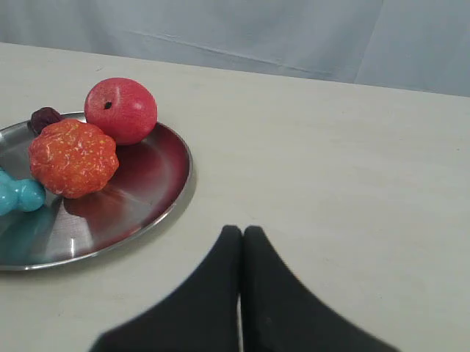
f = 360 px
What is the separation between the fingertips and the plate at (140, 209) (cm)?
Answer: ~27.5 cm.
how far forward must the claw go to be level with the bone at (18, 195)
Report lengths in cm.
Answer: ~22.2 cm.
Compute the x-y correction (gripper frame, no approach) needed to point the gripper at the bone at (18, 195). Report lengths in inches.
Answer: 8.2 in to the left, then 3.2 in down.
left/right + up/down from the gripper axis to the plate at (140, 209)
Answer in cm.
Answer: 9.6 cm to the left, then 10.5 cm down.
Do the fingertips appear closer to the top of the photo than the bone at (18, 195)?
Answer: No.
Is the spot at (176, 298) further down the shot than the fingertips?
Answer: Yes.
